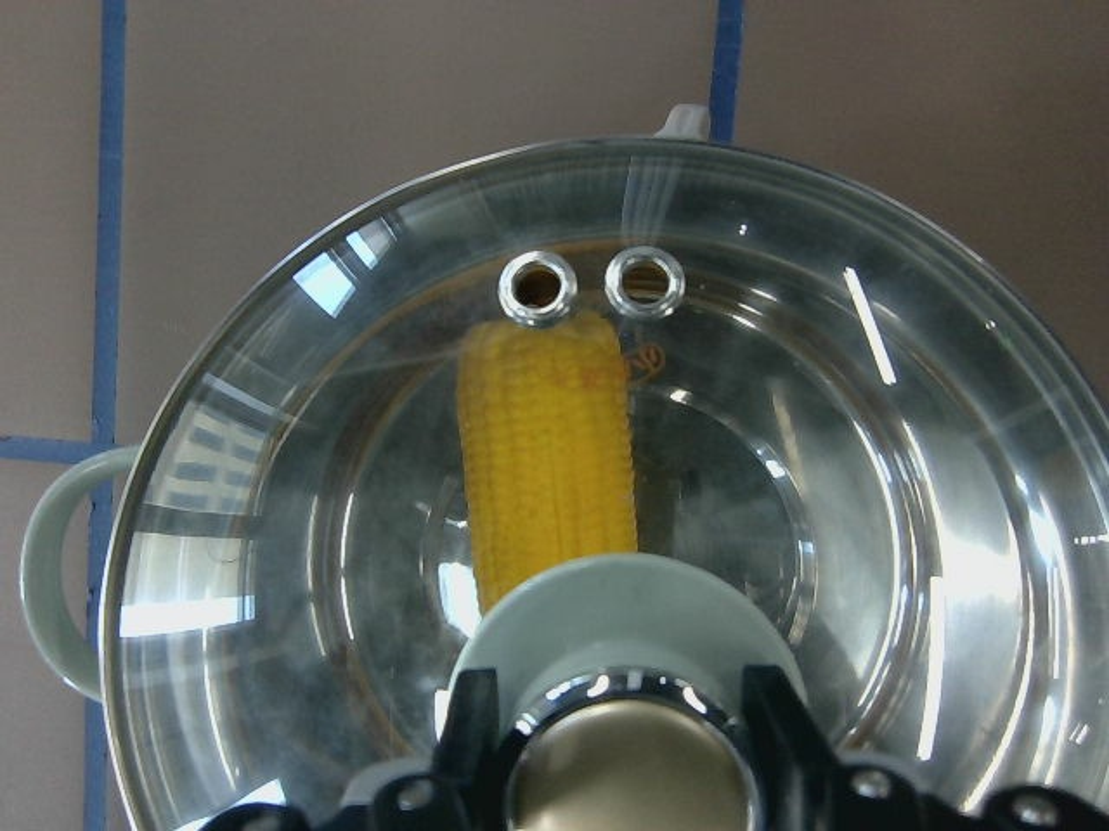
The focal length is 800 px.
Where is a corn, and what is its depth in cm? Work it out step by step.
Location: (541, 390)
Edges: (465, 468), (629, 453)
Span in pixels = √((629 − 465)² + (468 − 453)²) = 165 px
Physical span ≈ 4.8 cm
Distance from the camera = focal length × physical span / span in pixels = 800 × 4.8 / 165 = 23.3 cm
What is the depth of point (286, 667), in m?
0.224
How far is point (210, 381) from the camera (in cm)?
19.0
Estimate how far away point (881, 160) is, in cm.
30.3
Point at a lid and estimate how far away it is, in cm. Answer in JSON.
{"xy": [869, 442], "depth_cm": 24.1}
